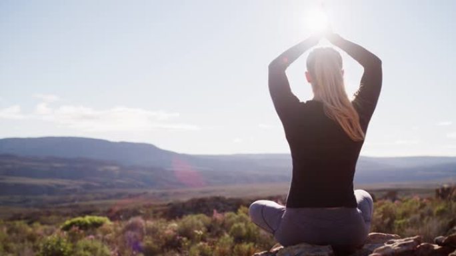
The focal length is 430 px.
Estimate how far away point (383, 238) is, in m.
4.29
